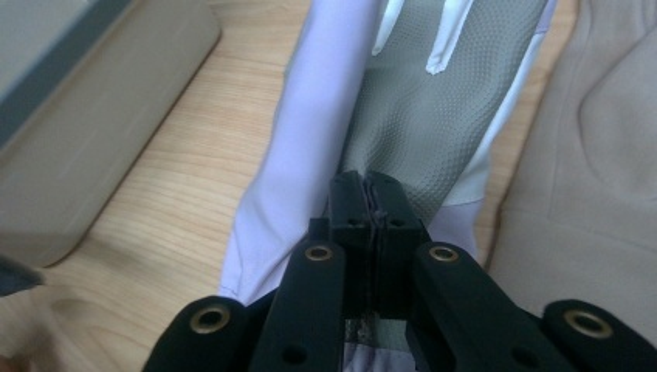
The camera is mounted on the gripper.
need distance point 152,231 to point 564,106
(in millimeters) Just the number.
255

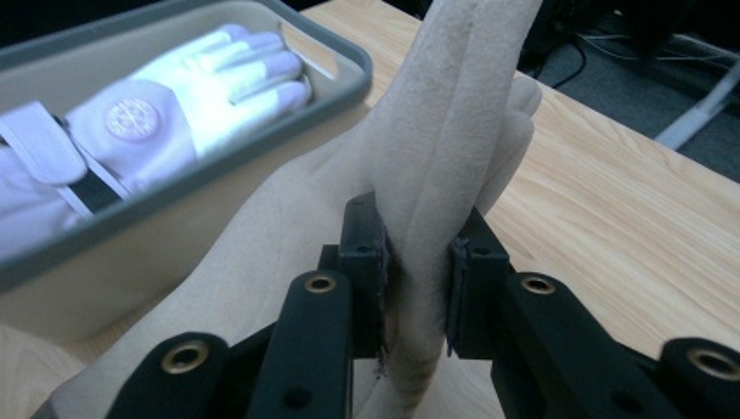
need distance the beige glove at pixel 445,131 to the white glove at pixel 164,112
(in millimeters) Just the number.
228

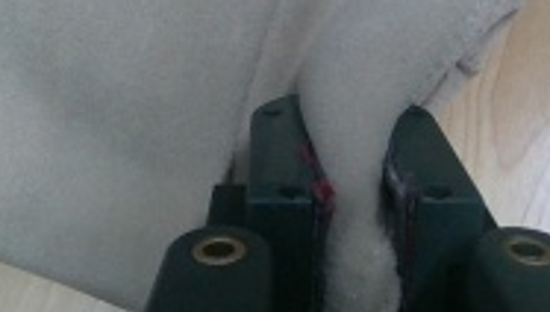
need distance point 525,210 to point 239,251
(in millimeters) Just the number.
147

